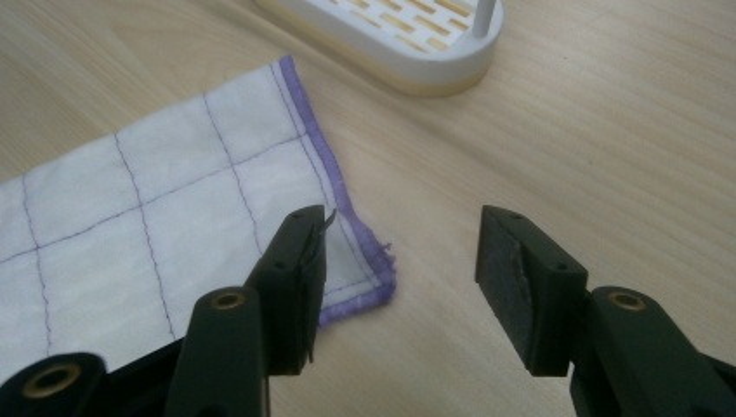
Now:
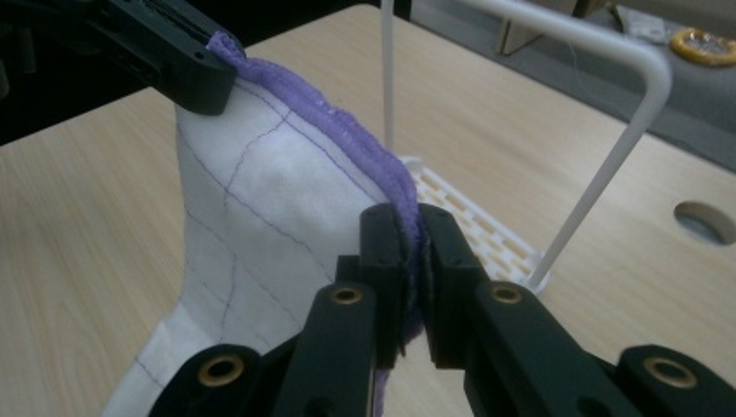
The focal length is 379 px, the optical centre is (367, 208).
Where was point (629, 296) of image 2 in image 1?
[618, 47]
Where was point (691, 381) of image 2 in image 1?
on the gripper
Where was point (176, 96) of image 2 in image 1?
moved
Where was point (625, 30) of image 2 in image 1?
out of view
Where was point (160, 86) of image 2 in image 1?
moved
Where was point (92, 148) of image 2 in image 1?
out of view
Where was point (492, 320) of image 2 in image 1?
on the gripper
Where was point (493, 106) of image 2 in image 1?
out of view
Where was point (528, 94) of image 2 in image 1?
out of view
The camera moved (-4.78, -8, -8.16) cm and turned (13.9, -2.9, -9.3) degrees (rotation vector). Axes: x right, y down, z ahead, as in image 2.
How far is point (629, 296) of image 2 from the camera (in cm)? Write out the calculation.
Match in image 1: (618, 47)
Lens distortion: small
With the camera's turn undone = (618, 47) rotated by (-13.9, 2.9, 9.3) degrees = (646, 185)
Disparity in y = 185 - 296 = -111 px
Pixels from centre = 185 - 208 = -23 px
Depth = (focal length × move down - pixels from centre × move ahead) / disparity = (379 × (-8) - (-23) × (-8.16)) / (-111) = (-3032 - 187.68) / (-111) = -3219.68 / (-111) = 29.0 cm
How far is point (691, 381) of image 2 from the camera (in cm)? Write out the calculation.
Match in image 1: it moves with the camera, so can't triangulate
Estimated depth ≈ 5.0 cm
